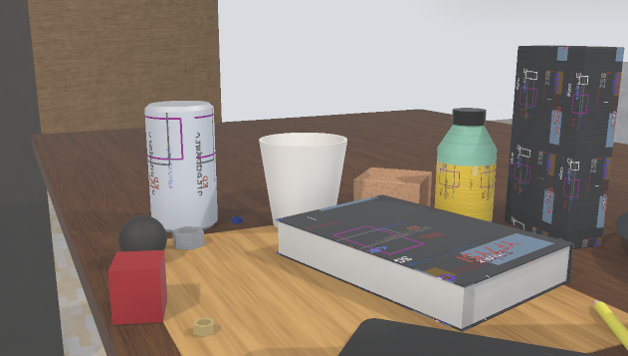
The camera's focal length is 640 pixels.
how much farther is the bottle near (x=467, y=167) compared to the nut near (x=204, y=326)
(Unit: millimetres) About 180 mm
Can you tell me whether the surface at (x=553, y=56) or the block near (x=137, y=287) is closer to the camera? The block near (x=137, y=287)
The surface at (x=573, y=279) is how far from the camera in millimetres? About 504 mm
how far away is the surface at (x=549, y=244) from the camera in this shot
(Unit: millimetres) About 485 mm
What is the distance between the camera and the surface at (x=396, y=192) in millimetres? About 645 mm
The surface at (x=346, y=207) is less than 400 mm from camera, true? No
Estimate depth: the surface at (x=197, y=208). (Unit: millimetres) About 612 mm
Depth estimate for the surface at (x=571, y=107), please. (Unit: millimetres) About 553 mm
